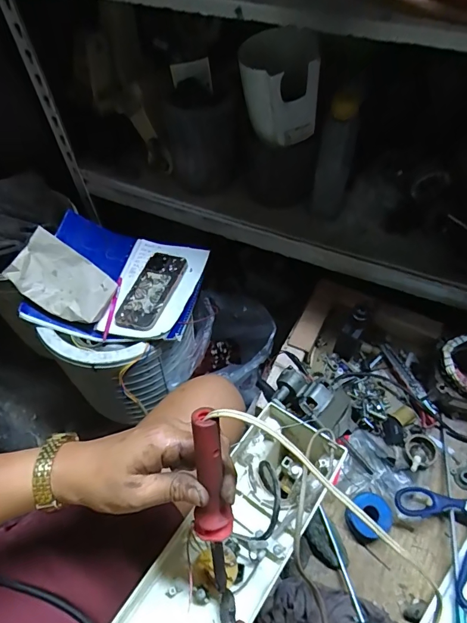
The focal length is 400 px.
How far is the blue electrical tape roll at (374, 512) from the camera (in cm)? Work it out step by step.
Edge pixels: (362, 492), (387, 532)
Actual size ≈ 6.3 cm
Size in the image = √((387 - 362)² + (532 - 492)²) = 47 px
Depth = focal length × actual size / size in the image = 400 × 6.3 / 47 = 53.6 cm
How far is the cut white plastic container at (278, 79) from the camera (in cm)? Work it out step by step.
Edge pixels: (279, 27), (279, 146)
Actual size ≈ 19.4 cm
Size in the image = 146 - 27 = 119 px
Depth = focal length × actual size / size in the image = 400 × 19.4 / 119 = 65.2 cm
